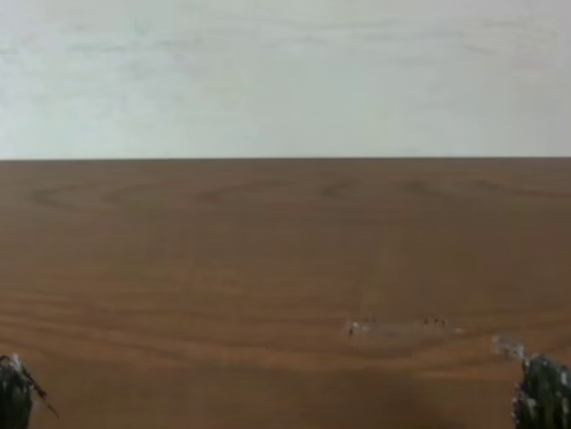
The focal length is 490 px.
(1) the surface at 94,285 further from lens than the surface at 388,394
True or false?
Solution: True
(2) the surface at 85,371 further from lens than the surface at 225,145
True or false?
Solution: False
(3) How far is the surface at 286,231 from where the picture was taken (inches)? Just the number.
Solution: 18.5
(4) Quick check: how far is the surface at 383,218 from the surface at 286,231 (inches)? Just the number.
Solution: 3.8
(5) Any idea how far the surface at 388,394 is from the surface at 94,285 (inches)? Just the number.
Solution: 9.9
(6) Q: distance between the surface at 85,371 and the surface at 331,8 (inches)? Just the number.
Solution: 17.1
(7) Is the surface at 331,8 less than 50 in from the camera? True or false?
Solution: True
